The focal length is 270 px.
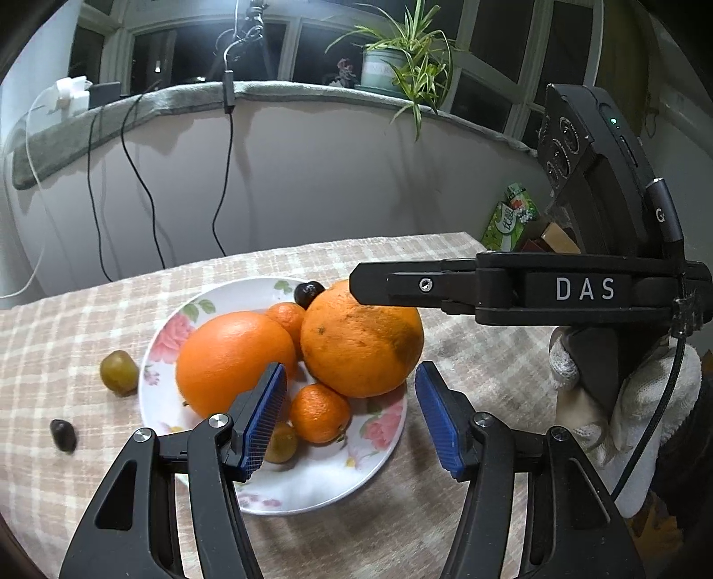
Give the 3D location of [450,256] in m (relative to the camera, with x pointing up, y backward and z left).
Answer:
(0.057, -0.372, -0.142)

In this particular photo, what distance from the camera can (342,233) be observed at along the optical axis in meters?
0.563

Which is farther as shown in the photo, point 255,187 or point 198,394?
point 255,187

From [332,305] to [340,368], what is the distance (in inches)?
1.36

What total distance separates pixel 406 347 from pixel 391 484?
0.094m

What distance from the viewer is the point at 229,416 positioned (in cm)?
7.6

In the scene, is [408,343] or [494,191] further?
[494,191]

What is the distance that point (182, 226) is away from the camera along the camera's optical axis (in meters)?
0.394

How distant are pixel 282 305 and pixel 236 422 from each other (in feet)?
0.397

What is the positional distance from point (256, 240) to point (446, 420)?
18.90 inches

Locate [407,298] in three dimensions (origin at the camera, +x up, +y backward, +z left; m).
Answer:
(-0.001, -0.108, -0.022)

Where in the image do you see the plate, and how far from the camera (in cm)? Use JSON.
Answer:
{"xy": [210, 307], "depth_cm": 19.6}

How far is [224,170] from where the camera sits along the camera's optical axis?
36.8cm

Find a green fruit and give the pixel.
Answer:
(118,372)

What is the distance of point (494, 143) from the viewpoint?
1.805ft

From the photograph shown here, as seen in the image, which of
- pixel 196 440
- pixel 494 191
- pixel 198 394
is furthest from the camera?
pixel 494 191

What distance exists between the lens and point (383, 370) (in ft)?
0.441

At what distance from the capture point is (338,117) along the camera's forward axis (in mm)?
385

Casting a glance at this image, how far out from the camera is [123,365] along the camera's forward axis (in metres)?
0.142
